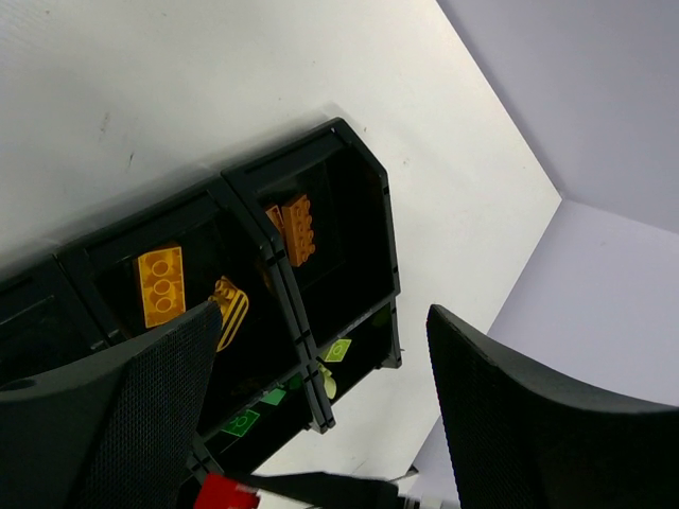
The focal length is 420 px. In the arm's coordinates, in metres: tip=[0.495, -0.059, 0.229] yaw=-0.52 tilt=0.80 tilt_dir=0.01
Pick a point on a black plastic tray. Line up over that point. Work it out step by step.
Black plastic tray: pixel (206, 220)
Going straight down, the gripper lands at: (131, 168)
Offset right in the image: about 0.031 m
Offset up in the image: about -0.034 m
Image right, in the arm's axes = (cos(yaw), sin(yaw)) = (cos(-0.52), sin(-0.52)) = (0.868, -0.497)
Image up, in the arm's axes = (-sin(yaw), cos(yaw)) = (0.497, 0.868)
Move = offset right * image right + offset up * image up = 0.031 * (0.868, -0.497) + (-0.034) * (0.497, 0.868) = (0.010, -0.045) m
New position = tip + move = (0.495, -0.059) + (0.010, -0.045) = (0.505, -0.104) m
Length of the move = sqrt(0.010^2 + (-0.045)^2) = 0.046 m
Already lined up (within 0.02 m)? 0.046 >= 0.02, so no
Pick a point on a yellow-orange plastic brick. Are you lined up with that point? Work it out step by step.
Yellow-orange plastic brick: pixel (161, 273)
Going straight down, the gripper lands at: (131, 168)
Offset right in the image: about -0.002 m
Offset up in the image: about -0.076 m
Image right, in the arm's axes = (cos(yaw), sin(yaw)) = (cos(-0.52), sin(-0.52)) = (0.868, -0.497)
Image up, in the arm's axes = (-sin(yaw), cos(yaw)) = (0.497, 0.868)
Move = offset right * image right + offset up * image up = -0.002 * (0.868, -0.497) + (-0.076) * (0.497, 0.868) = (-0.040, -0.065) m
New position = tip + move = (0.495, -0.059) + (-0.040, -0.065) = (0.455, -0.124) m
Length of the move = sqrt((-0.040)^2 + (-0.065)^2) = 0.076 m
Lined up (within 0.02 m)? 0.076 >= 0.02, so no
